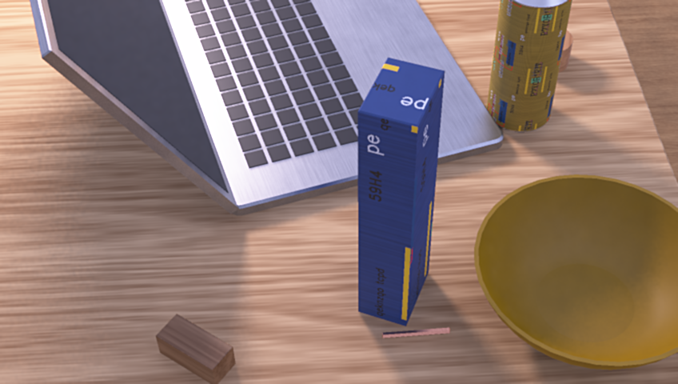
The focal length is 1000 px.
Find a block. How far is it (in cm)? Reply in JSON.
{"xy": [196, 350], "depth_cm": 66.4}
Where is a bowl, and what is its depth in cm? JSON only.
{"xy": [584, 270], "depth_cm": 72.5}
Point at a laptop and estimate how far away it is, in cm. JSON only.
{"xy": [253, 85], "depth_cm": 85.5}
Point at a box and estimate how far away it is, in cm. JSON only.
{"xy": [396, 186], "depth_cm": 59.9}
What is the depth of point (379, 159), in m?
0.588
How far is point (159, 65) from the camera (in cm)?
79.6
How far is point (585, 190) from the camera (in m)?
0.730
